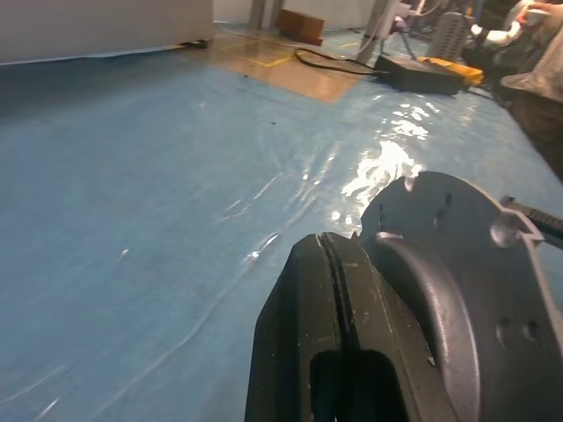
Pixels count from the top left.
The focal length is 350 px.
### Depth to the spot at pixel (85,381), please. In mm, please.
140 mm

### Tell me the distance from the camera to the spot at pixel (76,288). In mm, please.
176 mm

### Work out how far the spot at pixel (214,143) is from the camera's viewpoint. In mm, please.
346 mm

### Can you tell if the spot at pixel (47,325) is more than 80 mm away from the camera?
yes

